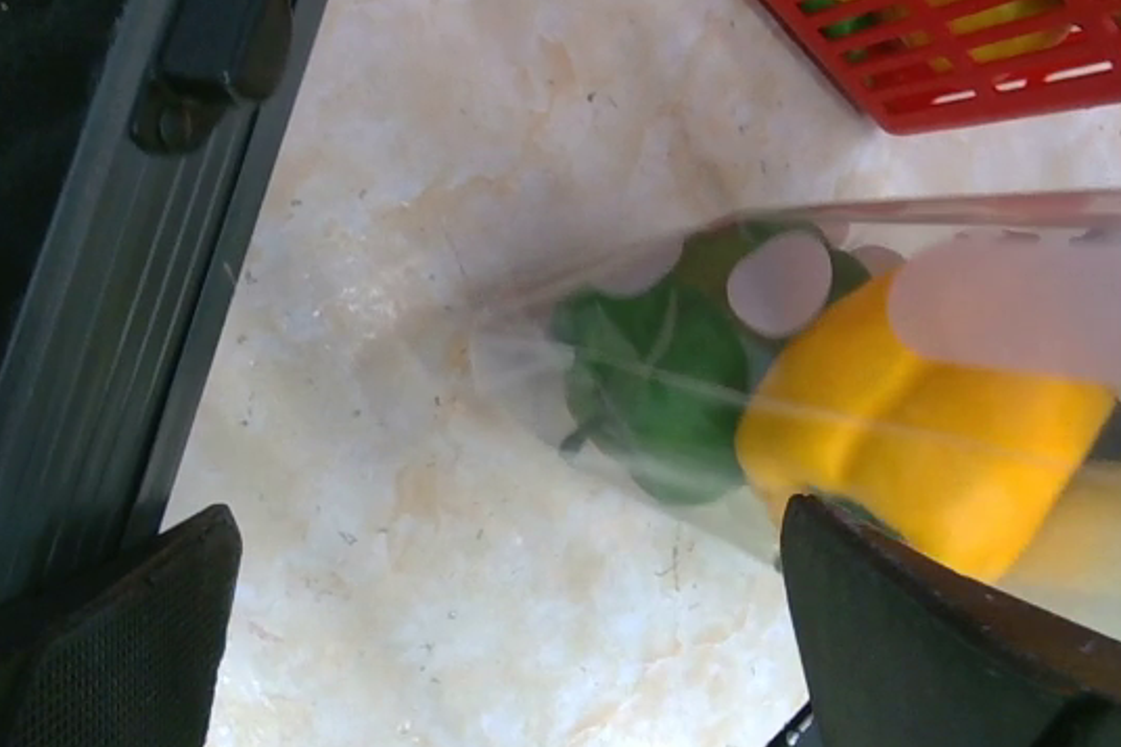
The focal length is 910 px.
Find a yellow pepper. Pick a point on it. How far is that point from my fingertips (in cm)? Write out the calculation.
Where the fingertips would meet: at (514, 520), depth ~ 14.9 cm
Yellow pepper: at (841, 417), depth ~ 19.6 cm
Ahead = object depth - fingertip depth = 19.6 - 14.9 = 4.7 cm
Right of the fingertips ~ 7.1 cm
Down from the fingertips ~ -1.6 cm
Total distance = sqrt(ahead**2 + right**2 + down**2) = sqrt(4.7**2 + 7.1**2 + (-1.6)**2) = 8.7 cm
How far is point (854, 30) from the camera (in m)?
0.355
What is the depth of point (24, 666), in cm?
8.0
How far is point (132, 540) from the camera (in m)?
0.118
